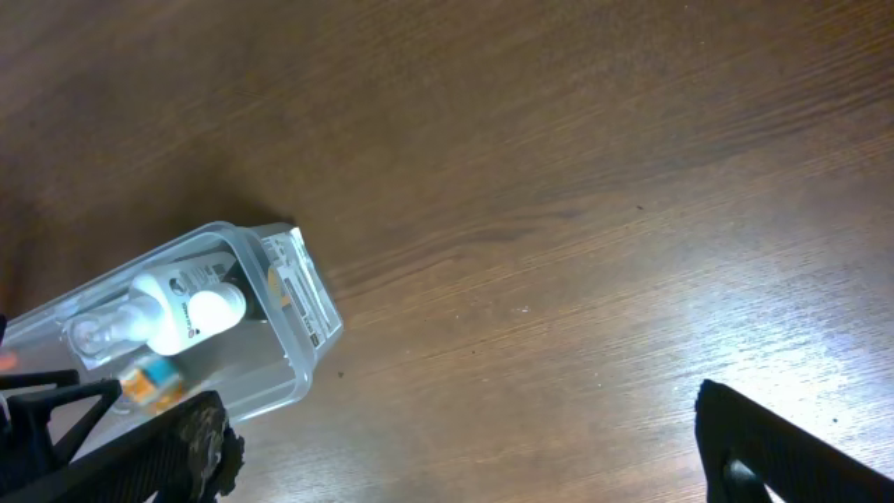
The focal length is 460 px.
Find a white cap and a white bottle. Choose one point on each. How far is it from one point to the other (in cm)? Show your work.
White cap: at (218, 302), depth ≈ 28.5 cm
White bottle: at (154, 320), depth ≈ 30.2 cm
Gap across the image ≈ 5.4 cm
Depth gap = 30.2 − 28.5 = 1.7 cm
Distance = √(gap across the image² + depth gap²) = √(5.4² + 1.7²) = 5.7 cm
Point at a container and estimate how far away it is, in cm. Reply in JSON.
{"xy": [253, 363], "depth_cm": 42.8}
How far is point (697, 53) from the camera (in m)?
0.316
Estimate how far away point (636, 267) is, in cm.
35.1
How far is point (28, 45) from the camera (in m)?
0.403
